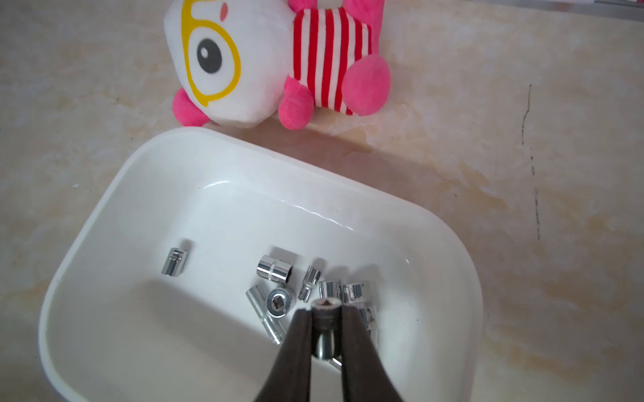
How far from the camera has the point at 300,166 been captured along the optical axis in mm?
153

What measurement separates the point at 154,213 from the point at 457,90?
31.0 centimetres

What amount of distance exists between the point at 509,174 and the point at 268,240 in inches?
8.88

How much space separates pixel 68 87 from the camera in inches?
11.19

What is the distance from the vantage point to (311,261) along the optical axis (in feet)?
0.636

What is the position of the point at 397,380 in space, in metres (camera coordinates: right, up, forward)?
(0.053, -0.122, 0.161)

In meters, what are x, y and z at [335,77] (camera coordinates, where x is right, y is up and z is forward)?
(0.010, 0.095, 0.190)

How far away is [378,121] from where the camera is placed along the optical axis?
231mm

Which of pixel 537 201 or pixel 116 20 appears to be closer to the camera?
pixel 537 201

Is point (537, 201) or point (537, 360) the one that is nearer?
point (537, 360)

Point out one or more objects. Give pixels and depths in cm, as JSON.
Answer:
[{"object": "storage box", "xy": [157, 149], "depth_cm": 17.1}]

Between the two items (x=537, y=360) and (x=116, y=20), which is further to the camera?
(x=116, y=20)

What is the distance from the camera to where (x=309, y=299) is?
186 millimetres

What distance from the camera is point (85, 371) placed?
0.132 metres

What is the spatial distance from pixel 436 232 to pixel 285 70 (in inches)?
6.53

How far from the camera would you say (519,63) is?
23.8cm

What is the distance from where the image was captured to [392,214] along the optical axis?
152mm

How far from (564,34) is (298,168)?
12.93 inches
